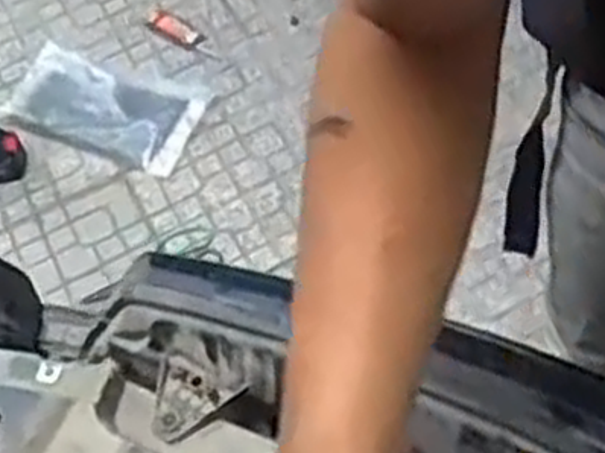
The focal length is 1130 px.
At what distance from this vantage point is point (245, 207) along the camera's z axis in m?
1.73

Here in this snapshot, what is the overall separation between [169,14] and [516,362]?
4.579 ft

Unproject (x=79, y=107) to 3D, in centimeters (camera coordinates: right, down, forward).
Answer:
(-36.5, -19.7, 188.0)

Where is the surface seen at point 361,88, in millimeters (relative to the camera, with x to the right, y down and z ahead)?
(24, -56, 460)

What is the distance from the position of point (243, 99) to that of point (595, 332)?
3.583ft

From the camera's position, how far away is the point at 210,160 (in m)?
1.77

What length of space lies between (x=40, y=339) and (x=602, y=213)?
48.7 cm

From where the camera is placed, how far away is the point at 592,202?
694 millimetres

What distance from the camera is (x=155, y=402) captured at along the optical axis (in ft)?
2.48

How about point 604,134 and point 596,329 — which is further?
point 596,329

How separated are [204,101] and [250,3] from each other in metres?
0.24

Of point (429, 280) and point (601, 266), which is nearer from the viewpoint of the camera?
point (429, 280)

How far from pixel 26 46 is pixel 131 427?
136.7cm

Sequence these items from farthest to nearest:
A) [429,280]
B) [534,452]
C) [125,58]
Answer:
1. [125,58]
2. [534,452]
3. [429,280]

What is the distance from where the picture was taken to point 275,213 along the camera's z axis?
1.71m

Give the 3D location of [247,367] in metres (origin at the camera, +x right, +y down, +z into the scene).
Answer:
(-0.035, 0.090, 0.733)

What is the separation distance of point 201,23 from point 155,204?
368mm

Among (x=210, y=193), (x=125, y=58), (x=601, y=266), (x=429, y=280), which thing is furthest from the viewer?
(x=125, y=58)

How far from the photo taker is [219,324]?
0.74m

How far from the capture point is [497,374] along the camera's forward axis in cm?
67.2

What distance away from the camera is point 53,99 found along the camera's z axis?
1.90m

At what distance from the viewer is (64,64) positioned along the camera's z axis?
76.47 inches
